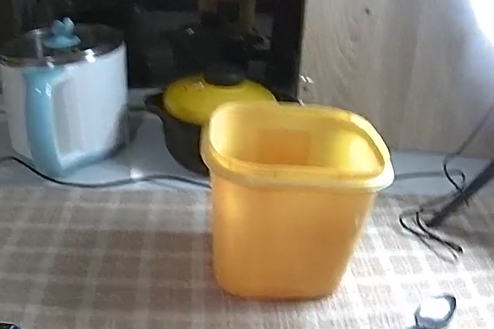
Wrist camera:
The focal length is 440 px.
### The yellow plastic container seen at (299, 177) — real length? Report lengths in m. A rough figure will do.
Around 0.17 meters long.

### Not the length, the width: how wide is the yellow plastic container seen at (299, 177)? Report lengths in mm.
Somewhere near 122 millimeters.

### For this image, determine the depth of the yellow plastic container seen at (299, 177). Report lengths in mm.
288 millimeters or so.

